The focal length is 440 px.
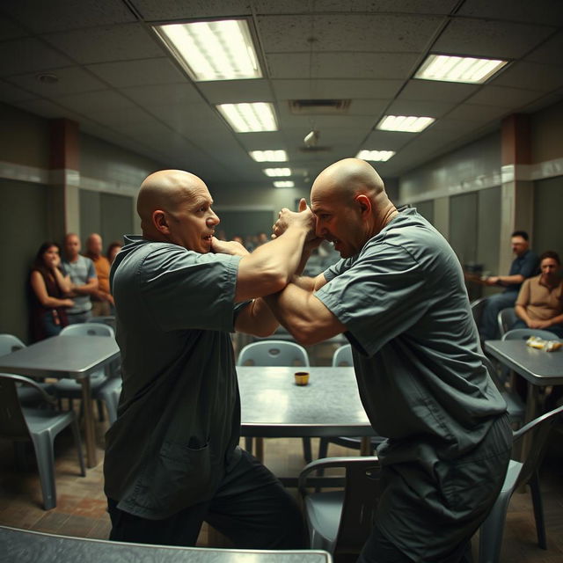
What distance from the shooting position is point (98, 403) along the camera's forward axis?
12.8ft

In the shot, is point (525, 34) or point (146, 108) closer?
point (525, 34)

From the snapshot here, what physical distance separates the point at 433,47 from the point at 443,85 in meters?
1.06

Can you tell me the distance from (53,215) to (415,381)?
6.09 meters

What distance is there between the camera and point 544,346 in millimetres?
3111

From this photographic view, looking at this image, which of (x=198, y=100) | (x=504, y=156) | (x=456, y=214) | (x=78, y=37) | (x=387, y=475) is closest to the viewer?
(x=387, y=475)

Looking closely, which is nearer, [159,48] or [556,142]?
[159,48]

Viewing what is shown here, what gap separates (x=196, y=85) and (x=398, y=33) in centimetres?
214

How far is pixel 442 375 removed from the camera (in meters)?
1.19

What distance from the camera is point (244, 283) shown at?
1214 millimetres

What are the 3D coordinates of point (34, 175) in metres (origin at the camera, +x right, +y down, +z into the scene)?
(-3.21, -1.38, 5.72)

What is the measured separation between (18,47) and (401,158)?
7.26m

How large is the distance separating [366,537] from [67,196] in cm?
585

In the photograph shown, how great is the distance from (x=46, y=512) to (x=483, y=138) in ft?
24.7

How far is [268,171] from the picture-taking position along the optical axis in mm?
10812

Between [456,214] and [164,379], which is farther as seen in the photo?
[456,214]

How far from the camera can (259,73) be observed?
4.28m

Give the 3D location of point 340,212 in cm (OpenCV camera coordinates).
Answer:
(18, -21, 135)

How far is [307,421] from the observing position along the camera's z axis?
6.41 feet

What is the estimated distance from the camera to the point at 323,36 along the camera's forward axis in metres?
3.48

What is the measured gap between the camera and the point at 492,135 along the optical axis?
22.6 feet

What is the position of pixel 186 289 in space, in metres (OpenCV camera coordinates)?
(-0.27, 0.02, 1.23)

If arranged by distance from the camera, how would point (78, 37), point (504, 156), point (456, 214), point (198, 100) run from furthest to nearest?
point (456, 214), point (504, 156), point (198, 100), point (78, 37)
